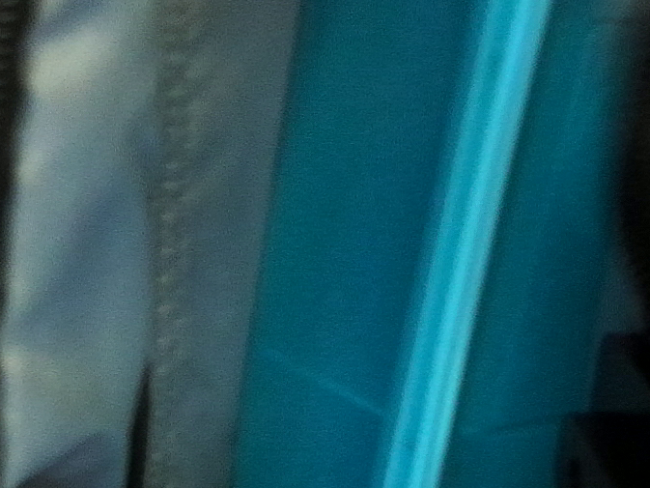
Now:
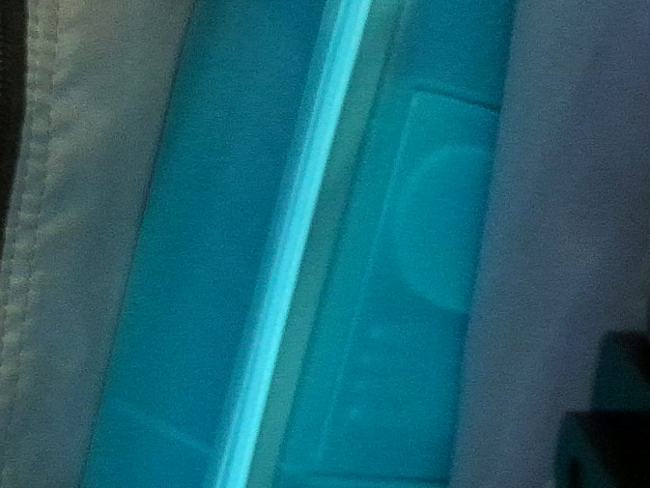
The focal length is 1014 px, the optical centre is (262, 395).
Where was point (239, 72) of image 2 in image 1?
[384, 9]
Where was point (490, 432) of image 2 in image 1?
out of view
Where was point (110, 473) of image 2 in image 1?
[267, 422]
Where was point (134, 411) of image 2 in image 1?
[289, 362]
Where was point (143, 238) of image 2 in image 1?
[283, 182]
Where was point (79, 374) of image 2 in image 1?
[229, 326]
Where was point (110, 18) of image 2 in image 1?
out of view
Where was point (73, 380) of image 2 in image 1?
[223, 332]
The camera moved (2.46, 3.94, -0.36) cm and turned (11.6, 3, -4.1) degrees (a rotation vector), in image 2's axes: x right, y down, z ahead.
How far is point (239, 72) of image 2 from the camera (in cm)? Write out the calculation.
In image 1: (384, 9)
Lens distortion: small
Corrected for the turn = (384, 9) rotated by (-11.6, -3, 4.1) degrees = (344, 238)
Parallax in y = 238 - 72 = 166 px
Pixels from centre = 238 - 395 = -157 px
Depth = (focal length × move down - pixels from centre × move ahead) / parallax = (1014 × 3.94 - (-157) × (-0.36)) / 166 = (3995.16 - 56.52) / 166 = 3938.64 / 166 = 23.7 cm
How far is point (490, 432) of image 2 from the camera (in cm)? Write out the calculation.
In image 1: out of view, so can't triangulate
Estimated depth ≈ 22.1 cm
